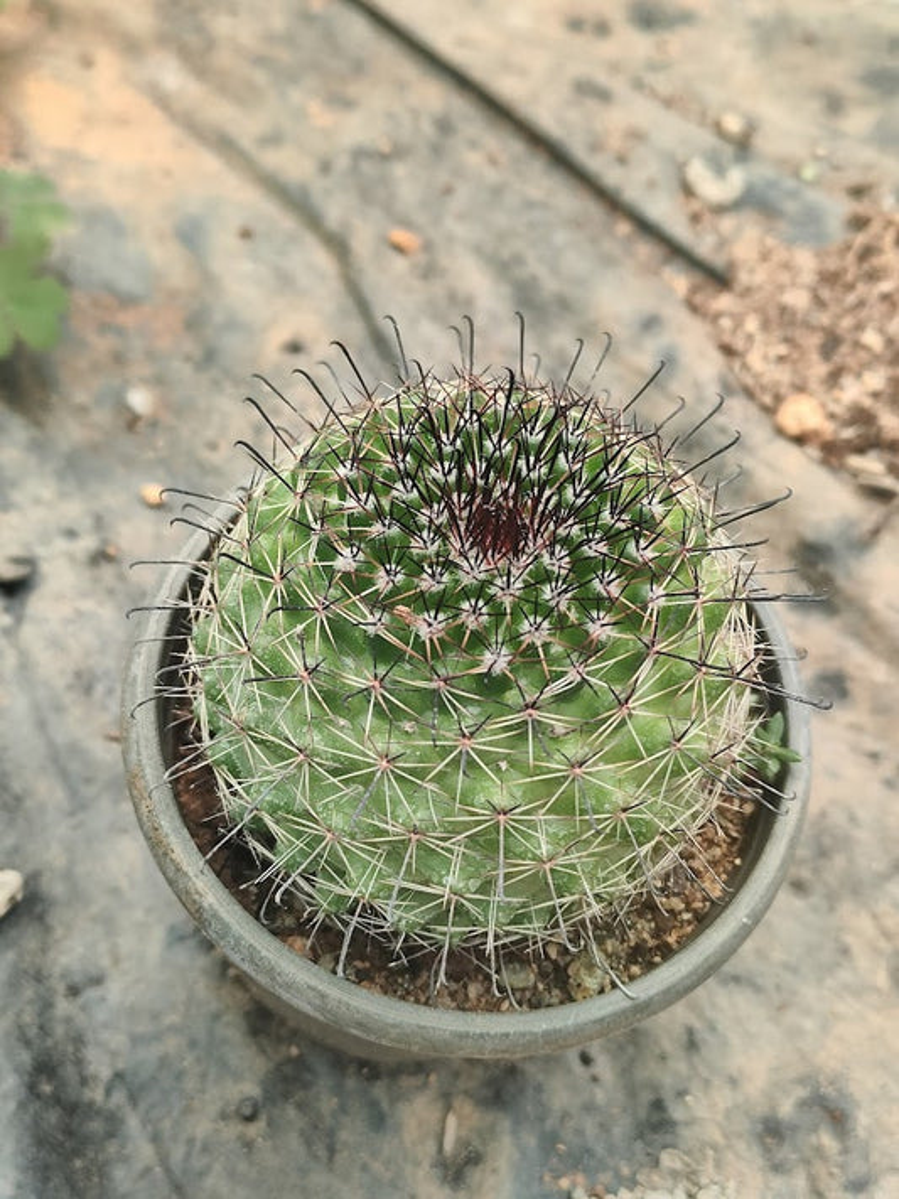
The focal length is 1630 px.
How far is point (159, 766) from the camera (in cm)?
30.9
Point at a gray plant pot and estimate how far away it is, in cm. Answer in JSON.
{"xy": [402, 1019], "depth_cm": 28.6}
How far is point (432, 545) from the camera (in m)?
0.28
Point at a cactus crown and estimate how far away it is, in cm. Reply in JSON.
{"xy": [473, 661], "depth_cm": 26.9}
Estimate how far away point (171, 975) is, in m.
0.36
